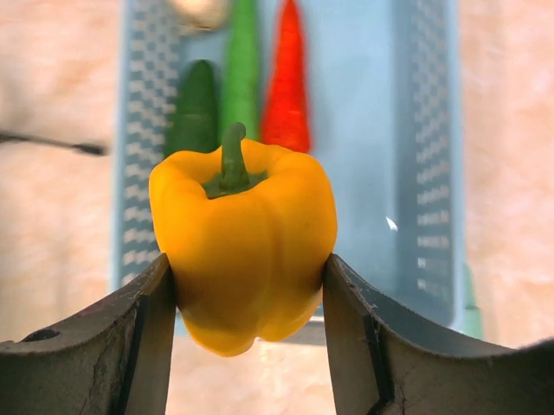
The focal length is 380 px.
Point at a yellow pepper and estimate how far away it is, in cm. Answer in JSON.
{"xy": [246, 224], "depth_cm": 11.6}
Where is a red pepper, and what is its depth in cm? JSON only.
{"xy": [285, 125], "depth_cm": 27.5}
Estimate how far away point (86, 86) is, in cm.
35.0
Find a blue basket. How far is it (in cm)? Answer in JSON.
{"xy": [383, 54], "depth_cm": 29.8}
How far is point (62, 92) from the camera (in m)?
0.354
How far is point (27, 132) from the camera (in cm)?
35.8
